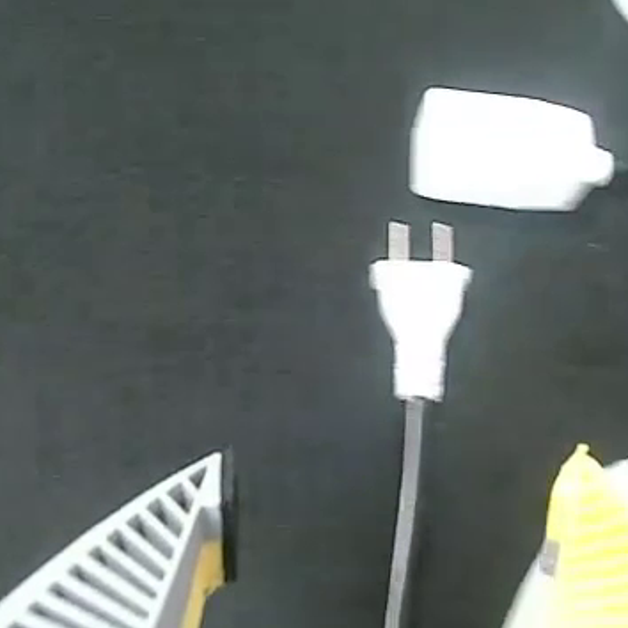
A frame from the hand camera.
Question: Grasp planning: width of the white socket block? Measure in cm. Format: JSON
Answer: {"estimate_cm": 3.4}

Question: Give me the longest visible dimension of the white socket block. Measure in cm. Format: JSON
Answer: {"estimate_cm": 6.2}

Question: how far away is the white socket block from the camera in this shot
Measure in cm. Format: JSON
Answer: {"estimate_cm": 24.0}

Question: distance from camera to the loose white two-prong plug? Measure in cm. Format: JSON
Answer: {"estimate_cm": 22.3}

